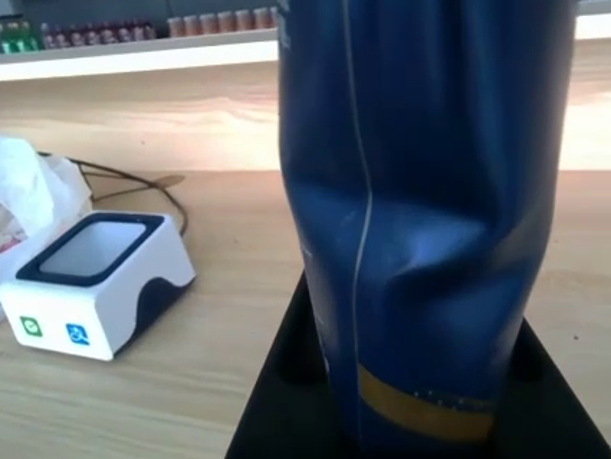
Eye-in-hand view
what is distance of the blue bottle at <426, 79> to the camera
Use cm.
Approximately 4.5 centimeters.
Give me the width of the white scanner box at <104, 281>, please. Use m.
Approximately 0.141 meters.
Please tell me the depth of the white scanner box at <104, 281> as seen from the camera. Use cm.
Approximately 32.5 centimeters.
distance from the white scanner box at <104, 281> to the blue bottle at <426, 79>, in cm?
Approximately 33.6 centimeters.
